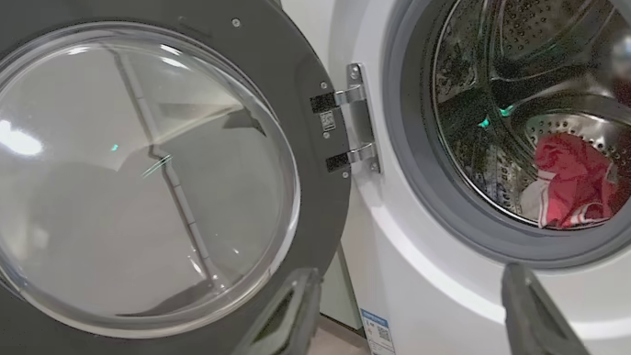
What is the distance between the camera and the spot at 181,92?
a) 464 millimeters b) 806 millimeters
a) 464 millimeters
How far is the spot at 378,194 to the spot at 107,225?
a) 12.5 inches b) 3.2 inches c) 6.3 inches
a) 12.5 inches
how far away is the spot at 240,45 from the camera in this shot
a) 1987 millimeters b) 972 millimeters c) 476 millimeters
c) 476 millimeters
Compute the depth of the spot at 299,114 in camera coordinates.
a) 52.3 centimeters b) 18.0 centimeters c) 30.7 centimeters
a) 52.3 centimeters
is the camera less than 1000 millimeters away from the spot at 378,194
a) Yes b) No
a) Yes
